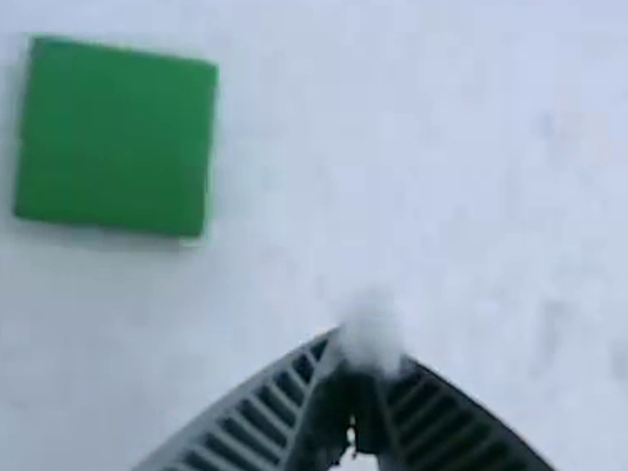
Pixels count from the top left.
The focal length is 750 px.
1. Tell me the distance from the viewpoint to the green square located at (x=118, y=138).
It's about 15.2 cm away.
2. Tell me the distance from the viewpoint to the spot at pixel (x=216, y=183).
It's about 16.4 cm away.
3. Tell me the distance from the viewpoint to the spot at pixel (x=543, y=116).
It's about 17.2 cm away.
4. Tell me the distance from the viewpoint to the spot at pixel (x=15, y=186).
It's about 15.0 cm away.
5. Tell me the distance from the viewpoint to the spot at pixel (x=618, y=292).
It's about 17.0 cm away.
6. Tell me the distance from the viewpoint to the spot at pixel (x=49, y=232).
It's about 16.0 cm away.
